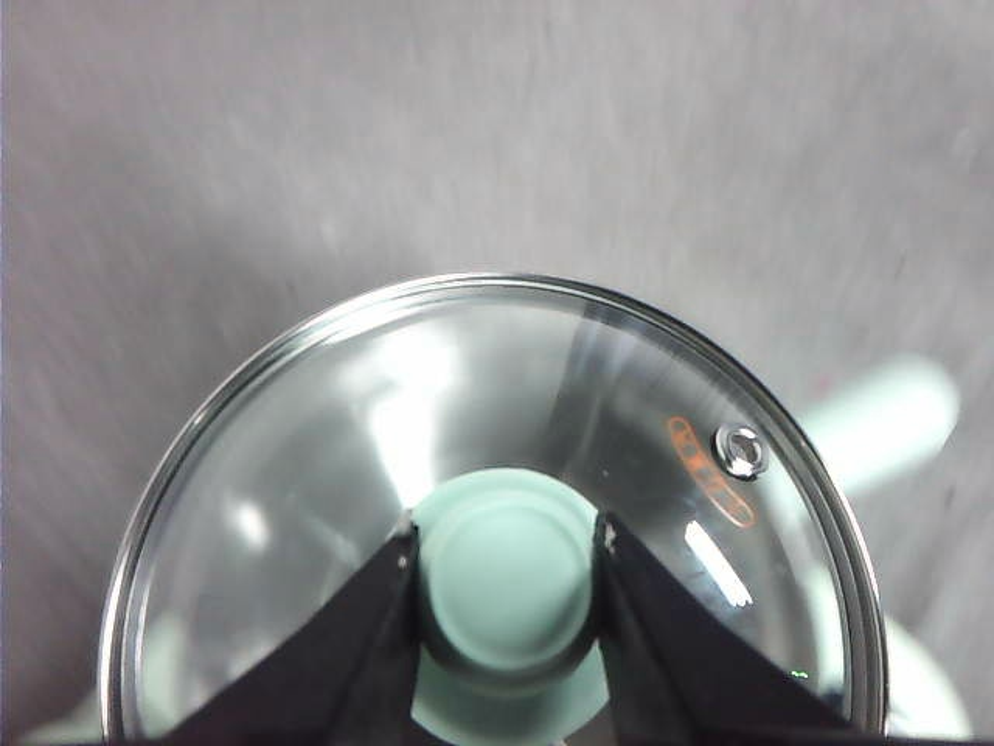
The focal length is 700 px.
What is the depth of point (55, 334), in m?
0.344
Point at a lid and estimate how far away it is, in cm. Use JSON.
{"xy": [556, 384], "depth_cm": 18.0}
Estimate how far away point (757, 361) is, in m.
0.365
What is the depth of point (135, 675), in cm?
13.9
